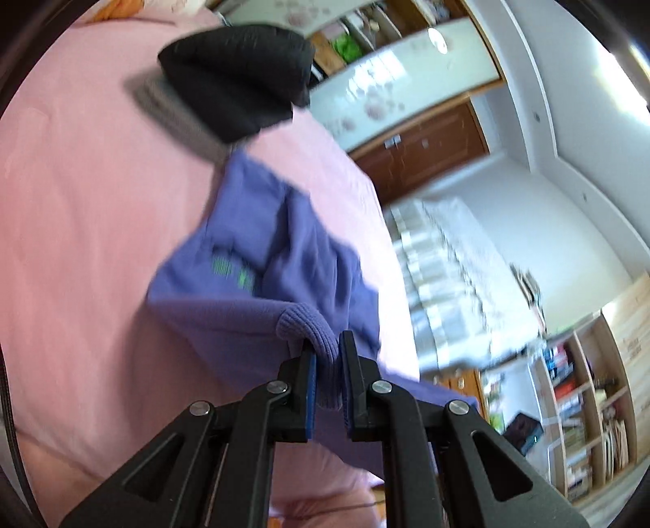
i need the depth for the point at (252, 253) It's 364 mm away.
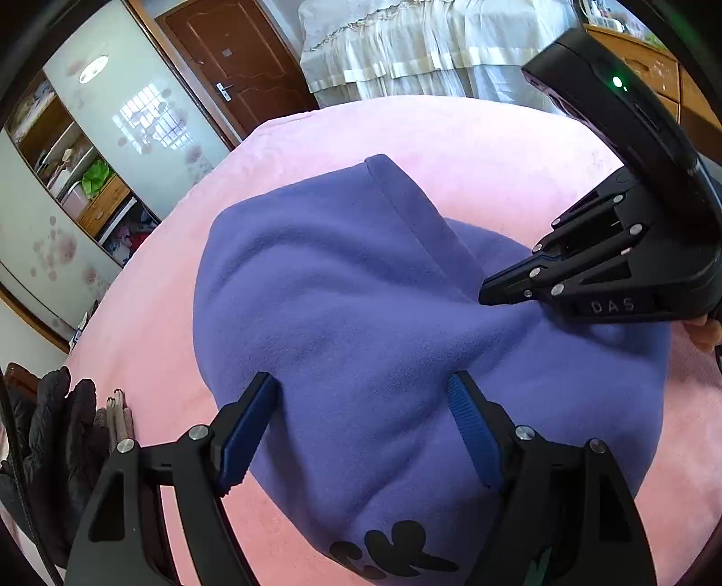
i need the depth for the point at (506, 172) It's 328 mm away.
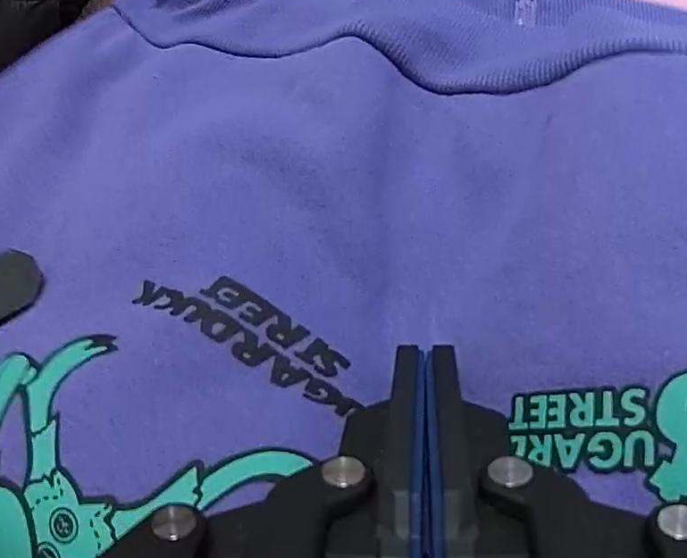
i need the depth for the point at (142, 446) It's 108 mm away.
